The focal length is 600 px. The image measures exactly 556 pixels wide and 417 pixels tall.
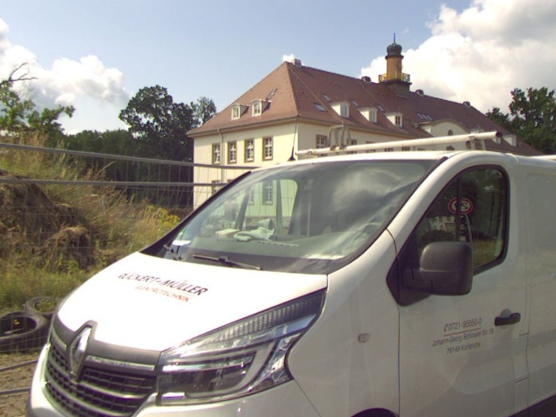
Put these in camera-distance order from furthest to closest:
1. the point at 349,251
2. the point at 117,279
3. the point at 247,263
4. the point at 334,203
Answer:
the point at 334,203, the point at 117,279, the point at 247,263, the point at 349,251

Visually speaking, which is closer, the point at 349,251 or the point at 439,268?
the point at 349,251

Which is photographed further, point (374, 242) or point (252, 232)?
point (252, 232)

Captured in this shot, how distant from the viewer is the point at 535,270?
11.4 feet

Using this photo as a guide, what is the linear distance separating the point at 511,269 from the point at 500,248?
166 millimetres

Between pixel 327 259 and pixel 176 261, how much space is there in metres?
0.97

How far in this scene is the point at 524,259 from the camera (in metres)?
3.41

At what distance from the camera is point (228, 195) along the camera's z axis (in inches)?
161

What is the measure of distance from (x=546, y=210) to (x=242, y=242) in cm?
188

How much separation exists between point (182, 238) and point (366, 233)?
134 centimetres

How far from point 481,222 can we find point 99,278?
237 centimetres

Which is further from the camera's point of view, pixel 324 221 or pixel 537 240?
pixel 324 221

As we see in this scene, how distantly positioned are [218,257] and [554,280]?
205 cm

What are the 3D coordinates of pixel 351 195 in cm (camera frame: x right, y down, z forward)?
(64, -11, 519)

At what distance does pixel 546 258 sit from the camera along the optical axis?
11.8ft

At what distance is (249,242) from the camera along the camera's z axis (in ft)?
11.0

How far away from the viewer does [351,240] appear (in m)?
2.96

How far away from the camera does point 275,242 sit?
323 centimetres

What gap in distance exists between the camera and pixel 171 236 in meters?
3.88

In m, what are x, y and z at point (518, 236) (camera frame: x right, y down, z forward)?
(1.35, 0.15, 3.39)

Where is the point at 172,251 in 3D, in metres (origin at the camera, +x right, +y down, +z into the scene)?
(-0.65, 0.25, 3.61)

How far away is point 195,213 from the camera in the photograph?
4019mm

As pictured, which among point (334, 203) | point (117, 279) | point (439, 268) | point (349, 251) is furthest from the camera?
point (334, 203)
